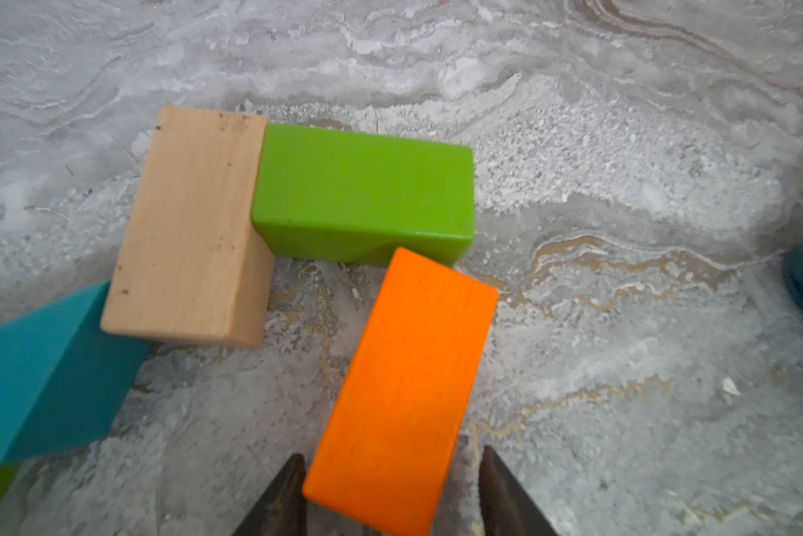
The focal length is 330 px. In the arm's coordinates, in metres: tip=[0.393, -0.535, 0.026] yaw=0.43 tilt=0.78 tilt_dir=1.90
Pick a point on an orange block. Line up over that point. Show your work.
Orange block: at (380, 468)
Going straight down, the gripper lands at: (393, 463)
Offset right in the picture ≈ -0.006 m
Offset up in the picture ≈ 0.004 m
Picture right, in the arm's axes = (cos(yaw), sin(yaw)) = (cos(0.43), sin(0.43)) = (0.909, 0.417)
Picture up, in the arm's axes = (-sin(yaw), cos(yaw)) = (-0.417, 0.909)
Move = offset right · picture right + offset up · picture up = -0.006 · (0.909, 0.417) + 0.004 · (-0.417, 0.909) = (-0.007, 0.001) m
Target = tip + move = (0.393, -0.535) + (-0.007, 0.001) = (0.386, -0.534) m
Length of the move = √((-0.007)² + 0.001²) = 0.007 m
Lined up already (within 0.02 m)? 0.007 < 0.02, so yes
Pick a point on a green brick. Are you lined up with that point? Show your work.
Green brick: at (354, 196)
Going straight down, the gripper lands at: (393, 463)
Offset right in the picture ≈ -0.014 m
Offset up in the picture ≈ 0.066 m
Picture right, in the arm's axes = (cos(yaw), sin(yaw)) = (cos(0.43), sin(0.43)) = (0.909, 0.417)
Picture up, in the arm's axes = (-sin(yaw), cos(yaw)) = (-0.417, 0.909)
Move = offset right · picture right + offset up · picture up = -0.014 · (0.909, 0.417) + 0.066 · (-0.417, 0.909) = (-0.040, 0.054) m
Target = tip + move = (0.393, -0.535) + (-0.040, 0.054) = (0.353, -0.481) m
Length of the move = √((-0.040)² + 0.054²) = 0.067 m
Lined up (within 0.02 m)? 0.067 ≥ 0.02, so no
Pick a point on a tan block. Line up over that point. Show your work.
Tan block: at (190, 290)
Going straight down, the gripper lands at: (393, 463)
Offset right in the picture ≈ -0.052 m
Offset up in the picture ≈ 0.041 m
Picture right, in the arm's axes = (cos(yaw), sin(yaw)) = (cos(0.43), sin(0.43)) = (0.909, 0.417)
Picture up, in the arm's axes = (-sin(yaw), cos(yaw)) = (-0.417, 0.909)
Move = offset right · picture right + offset up · picture up = -0.052 · (0.909, 0.417) + 0.041 · (-0.417, 0.909) = (-0.064, 0.016) m
Target = tip + move = (0.393, -0.535) + (-0.064, 0.016) = (0.329, -0.519) m
Length of the move = √((-0.064)² + 0.016²) = 0.066 m
Lined up already (within 0.02 m)? 0.066 ≥ 0.02, so no
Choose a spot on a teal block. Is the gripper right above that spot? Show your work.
Teal block: at (28, 387)
Going straight down, the gripper lands at: (393, 463)
Offset right in the picture ≈ -0.081 m
Offset up in the picture ≈ 0.021 m
Picture right, in the arm's axes = (cos(yaw), sin(yaw)) = (cos(0.43), sin(0.43)) = (0.909, 0.417)
Picture up, in the arm's axes = (-sin(yaw), cos(yaw)) = (-0.417, 0.909)
Move = offset right · picture right + offset up · picture up = -0.081 · (0.909, 0.417) + 0.021 · (-0.417, 0.909) = (-0.082, -0.015) m
Target = tip + move = (0.393, -0.535) + (-0.082, -0.015) = (0.311, -0.550) m
Length of the move = √((-0.082)² + (-0.015)²) = 0.083 m
Lined up (within 0.02 m)? 0.083 ≥ 0.02, so no
